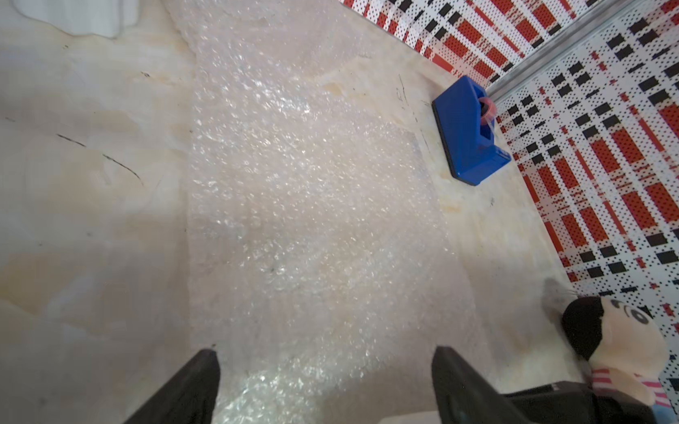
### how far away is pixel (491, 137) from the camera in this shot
438 mm.

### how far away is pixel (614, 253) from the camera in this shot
582 mm.

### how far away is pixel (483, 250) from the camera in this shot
400 mm.

